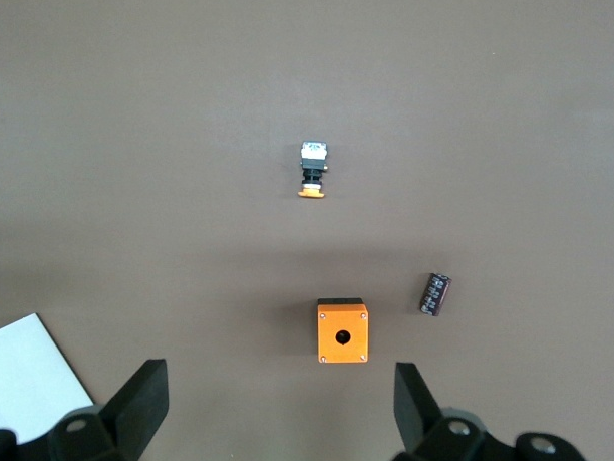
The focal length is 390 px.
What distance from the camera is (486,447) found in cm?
10.2

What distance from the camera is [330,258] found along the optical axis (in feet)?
2.001

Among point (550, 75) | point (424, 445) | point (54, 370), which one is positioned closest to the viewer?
point (424, 445)

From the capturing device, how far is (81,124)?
58.4 centimetres

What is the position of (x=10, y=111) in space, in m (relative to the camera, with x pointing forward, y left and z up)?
(0.582, 0.445, 0.178)

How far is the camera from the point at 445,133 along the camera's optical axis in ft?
1.905

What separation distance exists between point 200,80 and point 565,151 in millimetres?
561

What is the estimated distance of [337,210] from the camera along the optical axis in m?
0.599

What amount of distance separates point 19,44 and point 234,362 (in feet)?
1.894

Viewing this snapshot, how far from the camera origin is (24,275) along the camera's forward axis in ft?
2.025

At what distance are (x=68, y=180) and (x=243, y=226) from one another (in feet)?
0.910

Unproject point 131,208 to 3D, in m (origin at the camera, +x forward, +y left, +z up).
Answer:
(0.601, 0.271, 0.034)

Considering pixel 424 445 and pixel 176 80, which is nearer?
pixel 424 445

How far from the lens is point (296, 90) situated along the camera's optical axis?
1.883ft

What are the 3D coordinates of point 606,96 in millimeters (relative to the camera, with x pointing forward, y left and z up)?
(570, -447, 199)

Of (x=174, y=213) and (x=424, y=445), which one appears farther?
(x=174, y=213)

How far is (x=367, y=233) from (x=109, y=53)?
18.42 inches

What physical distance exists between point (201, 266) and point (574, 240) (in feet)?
1.932

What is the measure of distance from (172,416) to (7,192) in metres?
0.443

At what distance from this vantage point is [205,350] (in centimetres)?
63.3

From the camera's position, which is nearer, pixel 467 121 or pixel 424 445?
pixel 424 445

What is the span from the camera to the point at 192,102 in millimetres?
578

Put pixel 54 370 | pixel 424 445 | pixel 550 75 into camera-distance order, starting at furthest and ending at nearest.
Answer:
pixel 54 370 > pixel 550 75 > pixel 424 445
